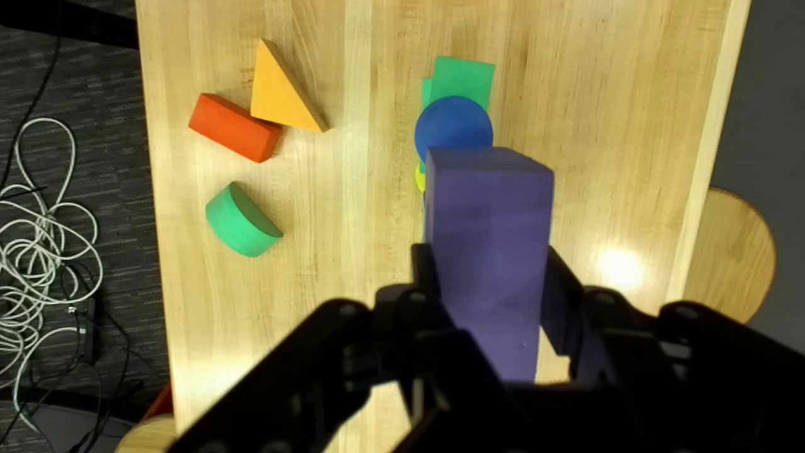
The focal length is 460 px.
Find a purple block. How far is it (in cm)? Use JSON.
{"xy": [490, 186], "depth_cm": 15.1}
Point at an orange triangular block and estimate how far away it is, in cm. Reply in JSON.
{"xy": [280, 101], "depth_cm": 44.2}
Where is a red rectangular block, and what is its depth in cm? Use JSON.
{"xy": [222, 120], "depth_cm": 44.5}
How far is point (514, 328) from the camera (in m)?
0.16
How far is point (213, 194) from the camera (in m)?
0.51
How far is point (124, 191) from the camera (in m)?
1.34
